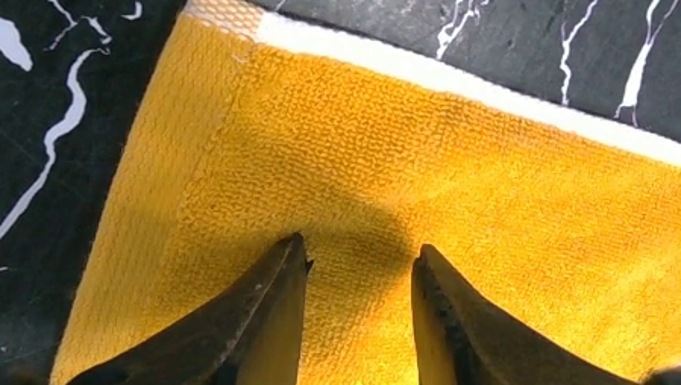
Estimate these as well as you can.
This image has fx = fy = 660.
Say which is more distant from the camera: point [504, 347] or point [513, 125]. Answer in a sentence.
Answer: Point [513, 125] lies farther out.
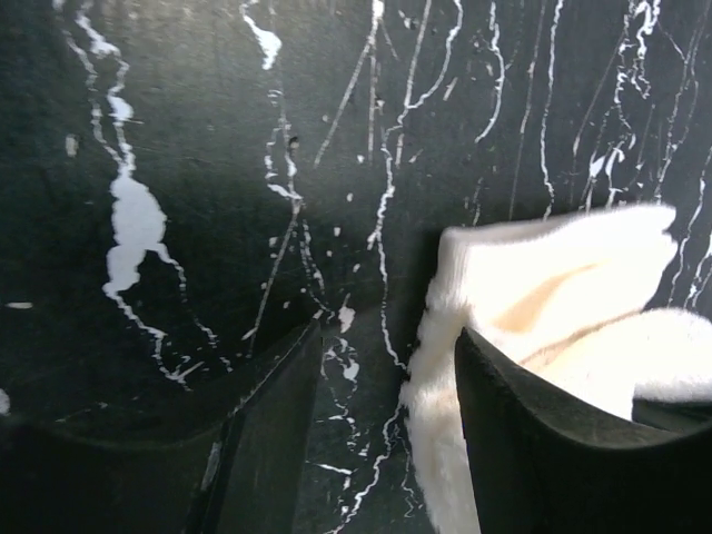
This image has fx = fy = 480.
Say which is more distant from the camera: point [16, 164] or point [357, 241]. Answer in a sentence.
Answer: Point [357, 241] lies farther out.
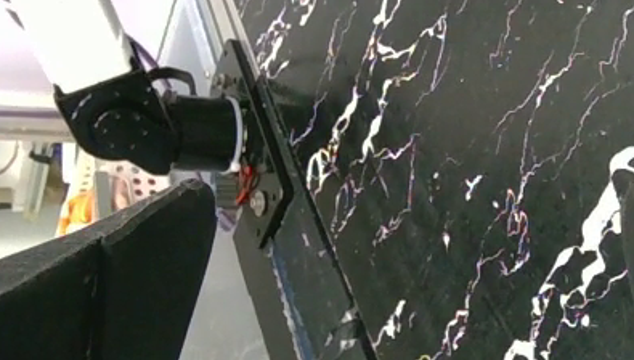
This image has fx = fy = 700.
Say which is more distant from the camera: point [307, 31] or point [633, 237]. Answer in a sentence.
Answer: Point [307, 31] lies farther out.
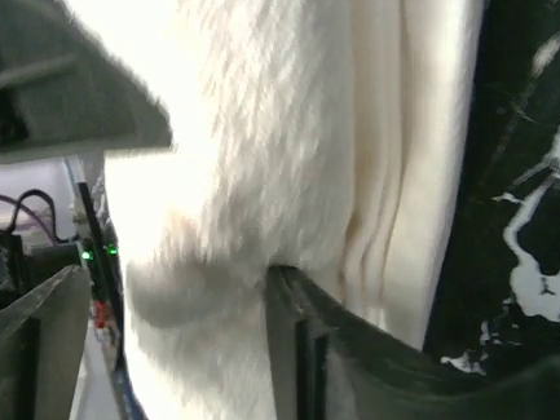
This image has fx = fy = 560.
Say which is more distant from the camera: point [353, 356] or point [401, 272]. Answer in a sentence.
Answer: Point [401, 272] lies farther out.
